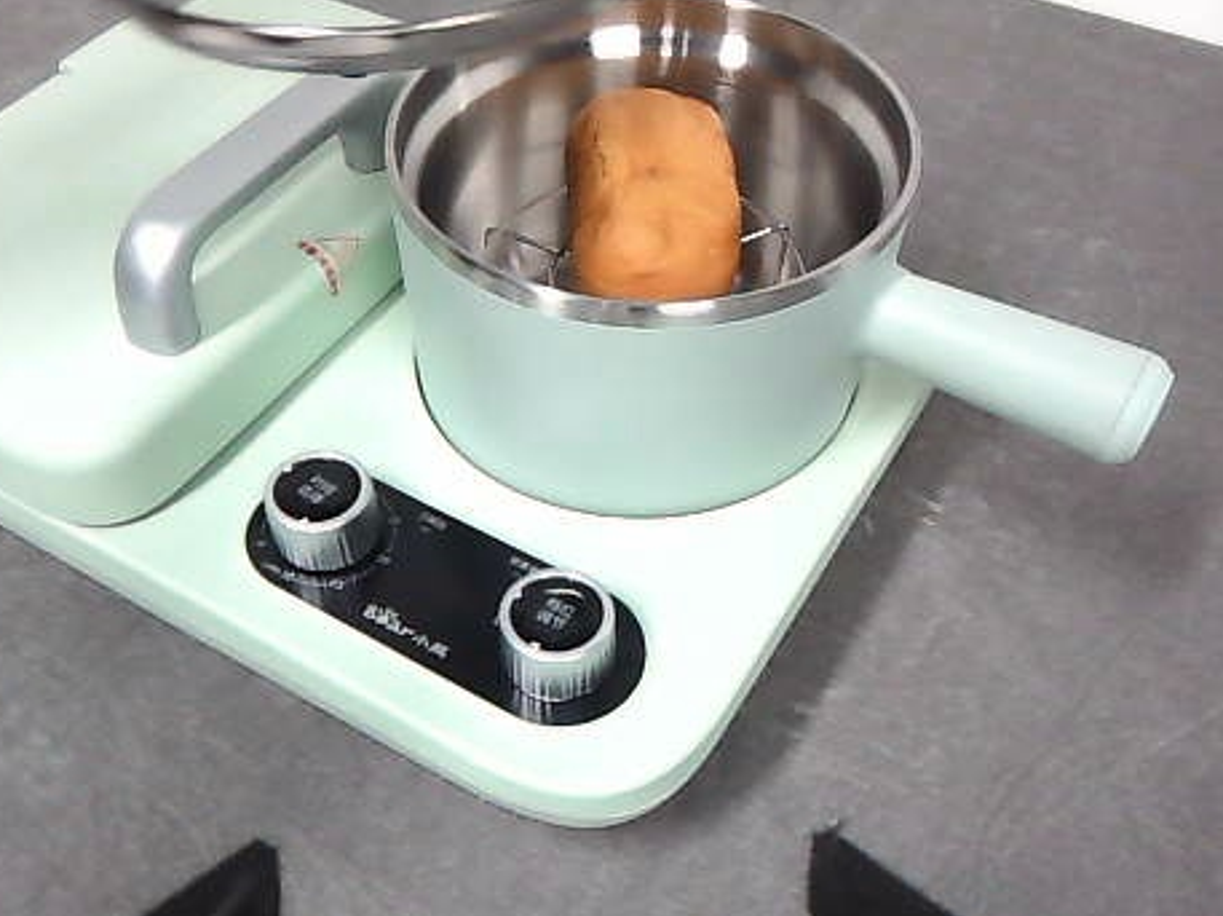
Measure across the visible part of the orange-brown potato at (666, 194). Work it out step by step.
True size ≈ 5.2 cm
Edges: (568, 194), (739, 194)
Apparent size = 739 − 568 = 171 px
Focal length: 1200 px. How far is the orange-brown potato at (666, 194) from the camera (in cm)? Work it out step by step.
Depth = focal length × true size ÷ apparent size = 1200 × 5.2 ÷ 171 = 36.5 cm
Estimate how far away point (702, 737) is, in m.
0.336
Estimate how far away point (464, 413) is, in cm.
37.9
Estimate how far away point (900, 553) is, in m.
0.439
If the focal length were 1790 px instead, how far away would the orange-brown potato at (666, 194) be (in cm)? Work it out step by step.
Depth = focal length × true size ÷ apparent size = 1790 × 5.2 ÷ 171 = 54.4 cm
